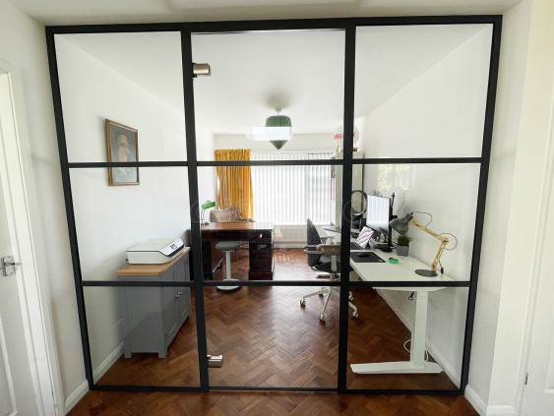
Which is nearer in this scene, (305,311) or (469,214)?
(469,214)

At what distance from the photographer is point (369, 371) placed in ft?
6.42

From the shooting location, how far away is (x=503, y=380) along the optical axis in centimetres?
154

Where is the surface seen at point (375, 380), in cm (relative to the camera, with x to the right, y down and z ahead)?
(81, 141, 191)

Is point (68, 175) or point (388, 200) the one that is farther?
point (388, 200)

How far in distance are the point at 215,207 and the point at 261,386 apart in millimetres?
1468

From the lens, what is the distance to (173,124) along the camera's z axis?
6.41ft

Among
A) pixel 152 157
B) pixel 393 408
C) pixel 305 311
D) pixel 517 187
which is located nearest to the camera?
pixel 517 187

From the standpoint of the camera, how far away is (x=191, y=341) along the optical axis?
2294 millimetres

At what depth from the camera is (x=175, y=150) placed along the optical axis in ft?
6.18

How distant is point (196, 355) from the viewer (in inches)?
85.5

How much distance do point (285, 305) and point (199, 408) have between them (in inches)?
54.5

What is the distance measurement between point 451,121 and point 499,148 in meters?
0.48

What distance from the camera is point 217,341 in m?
2.35

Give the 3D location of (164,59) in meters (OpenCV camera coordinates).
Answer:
(-0.87, -1.15, 1.85)

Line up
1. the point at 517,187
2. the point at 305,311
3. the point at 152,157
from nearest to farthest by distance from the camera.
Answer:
the point at 517,187
the point at 152,157
the point at 305,311

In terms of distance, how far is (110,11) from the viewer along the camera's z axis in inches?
57.5

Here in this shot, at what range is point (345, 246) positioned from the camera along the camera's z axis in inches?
67.1

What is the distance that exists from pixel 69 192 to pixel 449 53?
3022mm

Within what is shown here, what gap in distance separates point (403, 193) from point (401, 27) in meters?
1.31

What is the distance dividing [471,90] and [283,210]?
5.36ft

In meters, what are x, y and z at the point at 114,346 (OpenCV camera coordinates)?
(-1.41, 1.21, 2.06)
